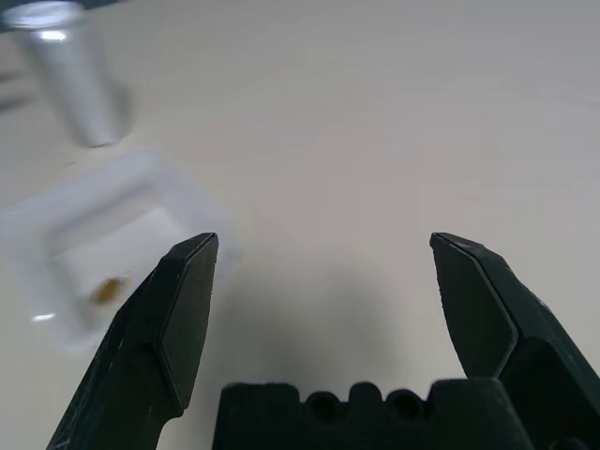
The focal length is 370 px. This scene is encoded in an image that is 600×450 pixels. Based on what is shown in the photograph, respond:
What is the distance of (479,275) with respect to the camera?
91mm

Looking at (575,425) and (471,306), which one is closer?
(575,425)

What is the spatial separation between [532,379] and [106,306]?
0.627ft

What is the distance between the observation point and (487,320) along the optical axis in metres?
0.086

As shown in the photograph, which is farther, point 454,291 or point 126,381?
point 454,291

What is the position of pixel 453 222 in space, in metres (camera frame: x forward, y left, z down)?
(0.223, -0.096, -0.001)

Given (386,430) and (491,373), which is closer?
(386,430)

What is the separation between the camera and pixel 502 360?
79 mm

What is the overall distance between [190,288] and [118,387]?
3.2 centimetres

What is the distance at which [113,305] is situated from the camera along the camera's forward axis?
0.638 feet

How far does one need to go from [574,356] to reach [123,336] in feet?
0.295

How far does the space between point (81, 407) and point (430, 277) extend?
173 mm

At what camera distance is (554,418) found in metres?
0.069

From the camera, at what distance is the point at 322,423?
0.056m

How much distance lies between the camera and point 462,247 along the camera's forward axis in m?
0.102

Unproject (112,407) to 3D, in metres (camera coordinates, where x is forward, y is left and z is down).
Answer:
(0.067, 0.033, 0.033)

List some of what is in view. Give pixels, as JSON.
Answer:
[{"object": "box", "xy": [112, 245]}]

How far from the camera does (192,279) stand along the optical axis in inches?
3.91
